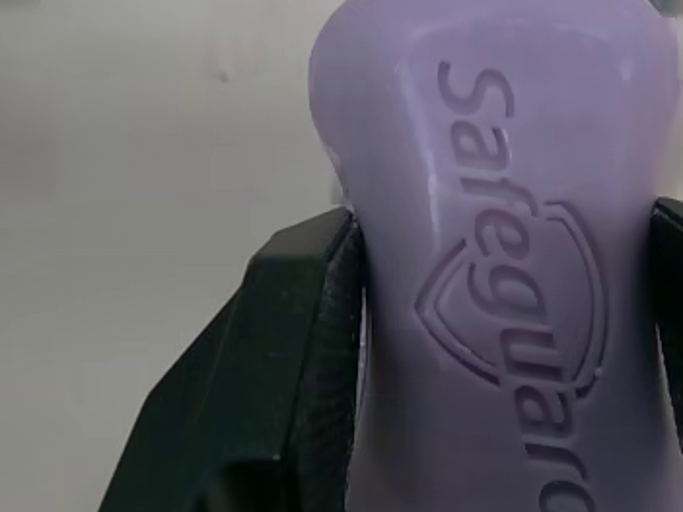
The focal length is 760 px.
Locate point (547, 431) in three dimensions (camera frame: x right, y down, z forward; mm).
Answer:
(23, 19, 83)

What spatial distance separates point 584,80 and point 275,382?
2.10 inches

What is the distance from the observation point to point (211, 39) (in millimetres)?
156

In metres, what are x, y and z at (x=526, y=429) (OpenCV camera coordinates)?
(0.020, 0.019, 0.083)

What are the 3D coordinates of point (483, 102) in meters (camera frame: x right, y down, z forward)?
(0.017, -0.018, 0.088)

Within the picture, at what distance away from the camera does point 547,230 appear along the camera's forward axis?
8.4cm

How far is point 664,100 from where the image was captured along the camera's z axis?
0.096m

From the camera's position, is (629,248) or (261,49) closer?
(629,248)

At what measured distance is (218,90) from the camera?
151 mm

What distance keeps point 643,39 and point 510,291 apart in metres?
0.041

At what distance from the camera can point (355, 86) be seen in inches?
3.75

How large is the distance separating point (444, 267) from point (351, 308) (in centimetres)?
1.1

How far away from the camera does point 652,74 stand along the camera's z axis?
0.310 feet

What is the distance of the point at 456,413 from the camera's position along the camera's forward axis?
3.32 inches

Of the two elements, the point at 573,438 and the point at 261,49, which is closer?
the point at 573,438

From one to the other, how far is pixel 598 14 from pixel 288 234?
5.0 centimetres

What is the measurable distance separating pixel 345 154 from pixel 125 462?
0.047 metres

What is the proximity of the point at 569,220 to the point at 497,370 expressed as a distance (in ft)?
0.061

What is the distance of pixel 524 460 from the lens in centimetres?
8.3

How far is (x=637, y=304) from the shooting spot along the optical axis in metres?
0.086

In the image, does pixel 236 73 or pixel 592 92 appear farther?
pixel 236 73
